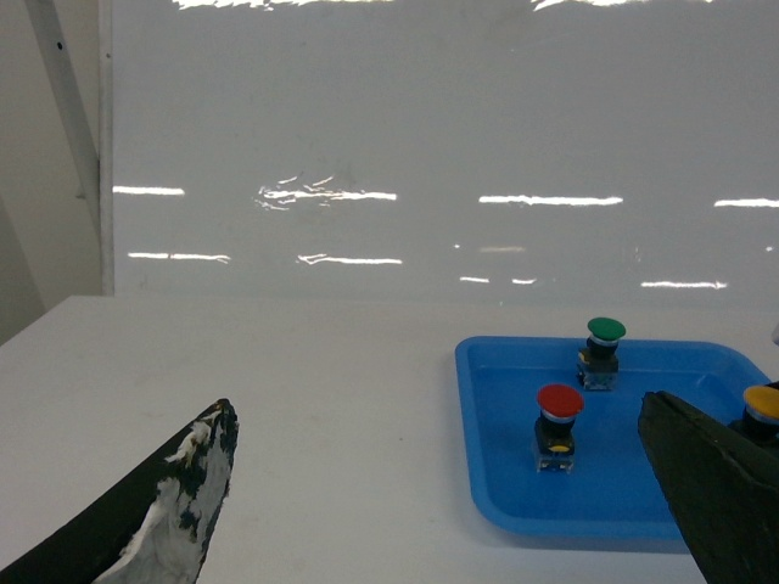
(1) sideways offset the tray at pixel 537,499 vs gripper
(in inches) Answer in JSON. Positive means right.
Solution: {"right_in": 4.3}
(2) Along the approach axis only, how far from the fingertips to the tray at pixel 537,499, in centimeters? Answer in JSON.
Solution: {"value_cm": 19.1}
